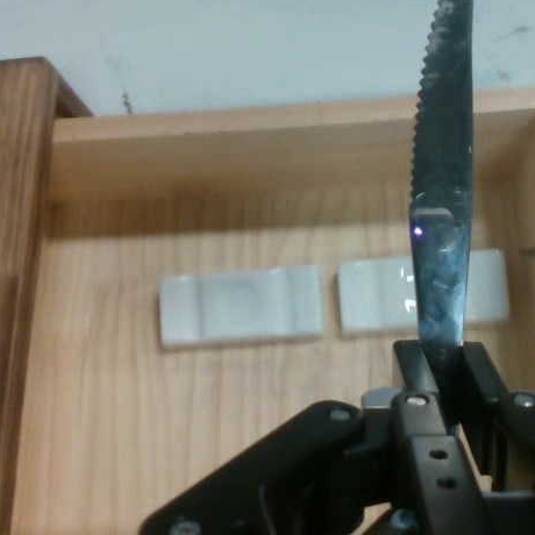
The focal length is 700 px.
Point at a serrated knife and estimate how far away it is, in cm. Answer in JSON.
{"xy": [447, 175], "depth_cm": 17.8}
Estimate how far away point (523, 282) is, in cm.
46.0
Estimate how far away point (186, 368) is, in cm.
46.8
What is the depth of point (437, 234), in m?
0.178
